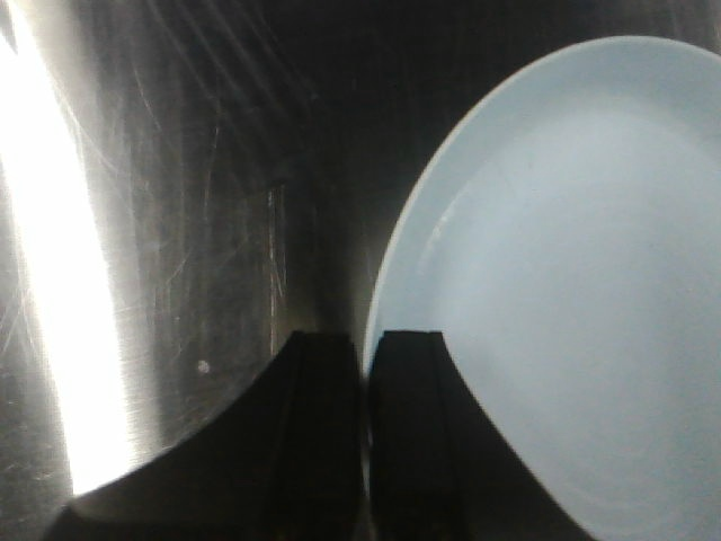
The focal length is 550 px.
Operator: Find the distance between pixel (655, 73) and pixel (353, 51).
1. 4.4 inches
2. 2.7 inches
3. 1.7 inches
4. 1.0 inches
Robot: 1.
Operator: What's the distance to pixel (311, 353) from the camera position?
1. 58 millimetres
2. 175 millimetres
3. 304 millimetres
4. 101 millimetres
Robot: 4.
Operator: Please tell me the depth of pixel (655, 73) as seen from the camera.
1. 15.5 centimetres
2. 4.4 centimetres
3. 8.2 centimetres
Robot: 1.
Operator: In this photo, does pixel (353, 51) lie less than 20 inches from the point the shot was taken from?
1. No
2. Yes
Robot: 2.
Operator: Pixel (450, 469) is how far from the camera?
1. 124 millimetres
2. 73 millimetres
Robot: 2.
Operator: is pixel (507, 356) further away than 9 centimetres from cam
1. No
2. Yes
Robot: 2.
